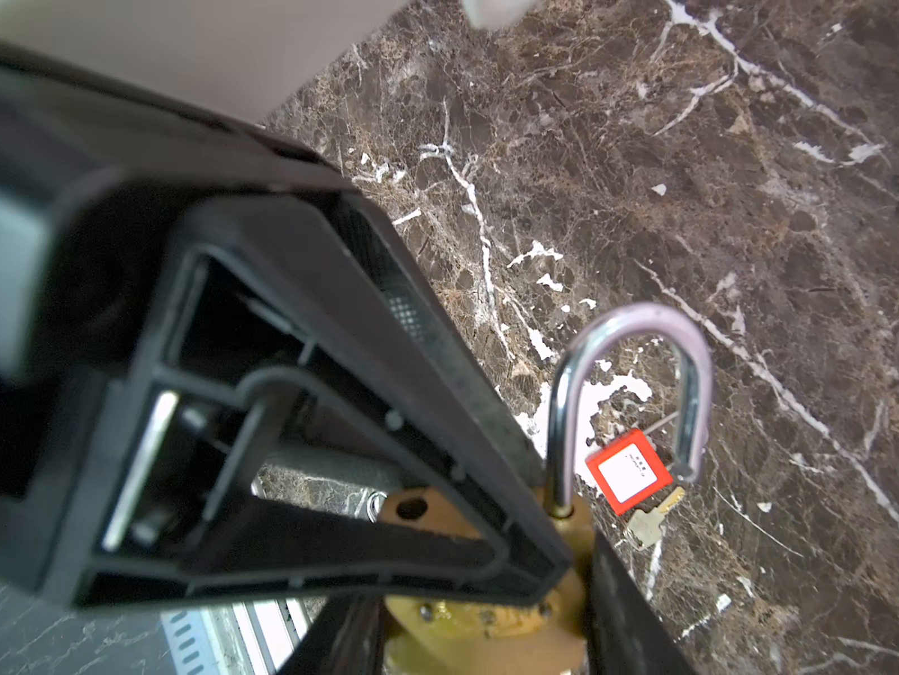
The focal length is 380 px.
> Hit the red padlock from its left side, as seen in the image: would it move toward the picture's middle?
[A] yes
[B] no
[B]
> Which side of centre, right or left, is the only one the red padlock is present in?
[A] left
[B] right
[B]
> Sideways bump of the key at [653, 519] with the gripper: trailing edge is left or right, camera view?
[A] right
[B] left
[B]
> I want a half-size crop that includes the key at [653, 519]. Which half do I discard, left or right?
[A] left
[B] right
[A]
